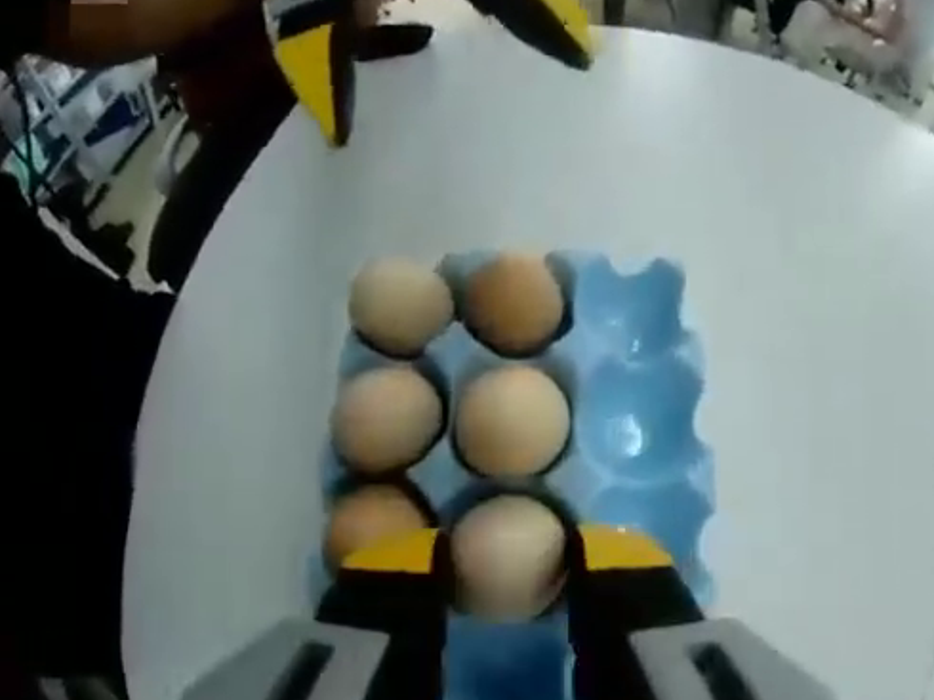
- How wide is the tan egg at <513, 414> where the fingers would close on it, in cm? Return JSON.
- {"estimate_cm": 3.7}
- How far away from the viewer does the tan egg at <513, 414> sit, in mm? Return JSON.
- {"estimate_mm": 123}
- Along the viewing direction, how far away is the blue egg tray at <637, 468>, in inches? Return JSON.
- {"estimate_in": 5.3}
